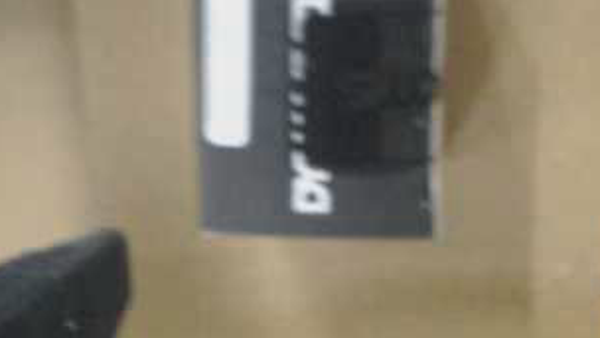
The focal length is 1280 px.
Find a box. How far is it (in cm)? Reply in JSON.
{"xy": [318, 6], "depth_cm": 23.9}
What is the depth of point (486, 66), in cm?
29.5
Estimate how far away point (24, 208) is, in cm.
31.7
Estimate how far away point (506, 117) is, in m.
0.298
